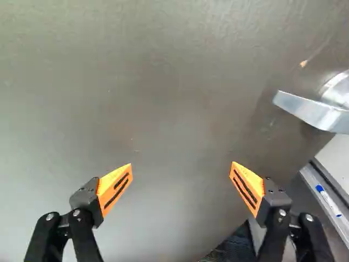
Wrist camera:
Need to know if the surface at <251, 193> is further from the camera than the surface at <268, 245>. (Y/N) Y
I'm wondering how far the surface at <251, 193> is from the surface at <323, 189>. No need to be exact. Don't use digits. Twenty-four inches
Estimate the distance between the camera and the surface at <274, 221>. No need to be exact. Don't use digits. Four inches
